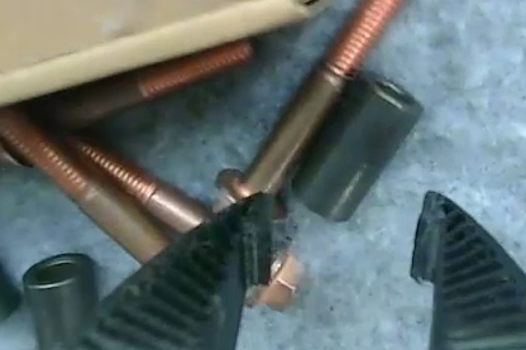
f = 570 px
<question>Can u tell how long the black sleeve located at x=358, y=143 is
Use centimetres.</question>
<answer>3.7 cm</answer>
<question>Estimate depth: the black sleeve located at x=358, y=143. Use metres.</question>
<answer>0.134 m</answer>
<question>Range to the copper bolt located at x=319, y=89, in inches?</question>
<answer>5.4 in</answer>
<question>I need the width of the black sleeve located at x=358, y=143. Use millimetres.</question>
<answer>18 mm</answer>
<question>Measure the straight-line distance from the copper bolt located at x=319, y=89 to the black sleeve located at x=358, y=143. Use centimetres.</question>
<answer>1.6 cm</answer>
